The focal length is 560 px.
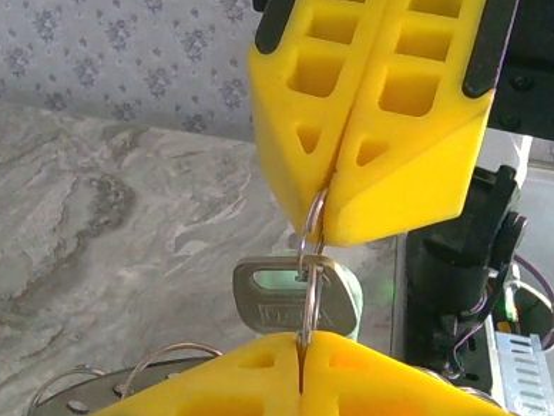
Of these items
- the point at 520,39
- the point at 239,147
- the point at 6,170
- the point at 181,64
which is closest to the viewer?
the point at 520,39

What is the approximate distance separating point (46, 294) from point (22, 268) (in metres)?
0.046

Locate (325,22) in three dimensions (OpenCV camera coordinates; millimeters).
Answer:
(10, -40, 117)

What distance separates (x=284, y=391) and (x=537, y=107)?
0.124 metres

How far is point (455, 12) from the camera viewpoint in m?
0.115

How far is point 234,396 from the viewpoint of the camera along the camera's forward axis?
73mm

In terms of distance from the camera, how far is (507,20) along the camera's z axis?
0.354ft

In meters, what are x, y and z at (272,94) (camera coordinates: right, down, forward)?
(-0.001, -0.023, 0.111)

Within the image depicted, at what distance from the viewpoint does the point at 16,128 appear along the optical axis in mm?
745

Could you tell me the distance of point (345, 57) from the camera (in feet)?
0.364

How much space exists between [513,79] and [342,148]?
0.079 metres

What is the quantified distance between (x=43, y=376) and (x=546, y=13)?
0.425 metres

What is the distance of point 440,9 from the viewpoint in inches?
4.64

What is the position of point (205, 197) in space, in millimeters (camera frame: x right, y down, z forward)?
(-81, -13, 643)

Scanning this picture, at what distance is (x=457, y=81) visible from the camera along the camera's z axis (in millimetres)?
105

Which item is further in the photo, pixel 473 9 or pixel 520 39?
pixel 520 39

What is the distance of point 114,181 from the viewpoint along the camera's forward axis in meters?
0.656

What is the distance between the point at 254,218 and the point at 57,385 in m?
0.260

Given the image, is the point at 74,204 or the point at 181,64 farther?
the point at 181,64

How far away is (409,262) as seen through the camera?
51.0 cm

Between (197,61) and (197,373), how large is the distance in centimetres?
76.1

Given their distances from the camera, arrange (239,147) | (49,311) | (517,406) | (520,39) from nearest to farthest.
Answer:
(520,39)
(517,406)
(49,311)
(239,147)

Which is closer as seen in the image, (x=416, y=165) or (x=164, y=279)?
(x=416, y=165)
